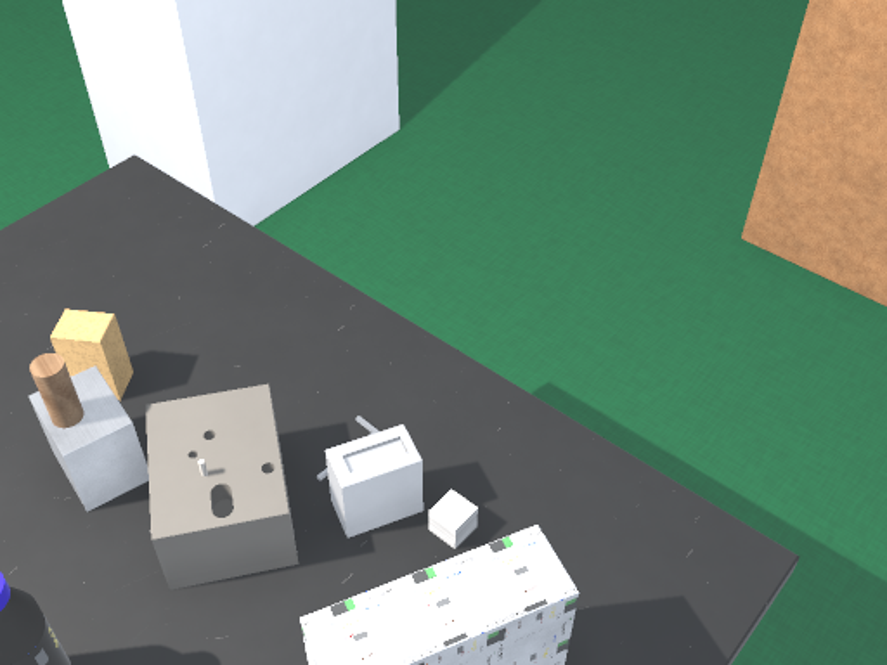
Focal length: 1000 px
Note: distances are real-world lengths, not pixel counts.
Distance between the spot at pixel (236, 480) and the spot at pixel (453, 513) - 7 inches
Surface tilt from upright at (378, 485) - 1 degree
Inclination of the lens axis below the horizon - 46 degrees
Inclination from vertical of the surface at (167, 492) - 90 degrees
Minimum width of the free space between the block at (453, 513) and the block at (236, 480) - 4 inches
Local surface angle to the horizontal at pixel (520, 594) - 0 degrees
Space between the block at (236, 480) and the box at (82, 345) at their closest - 3 inches
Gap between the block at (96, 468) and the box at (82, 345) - 1 inch
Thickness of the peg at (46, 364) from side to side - 1 inch
